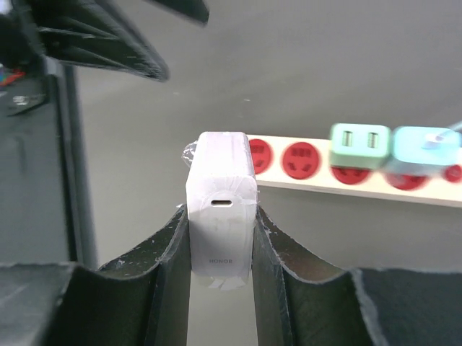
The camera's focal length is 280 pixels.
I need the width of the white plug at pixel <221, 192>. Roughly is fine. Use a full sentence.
The true width of the white plug at pixel <221, 192> is 3 centimetres.
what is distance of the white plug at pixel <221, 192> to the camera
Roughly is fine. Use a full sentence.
In camera coordinates, the white plug at pixel <221, 192> has a depth of 11 centimetres.
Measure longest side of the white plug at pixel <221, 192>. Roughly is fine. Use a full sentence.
Lengthwise, the white plug at pixel <221, 192> comes in at around 7 centimetres.
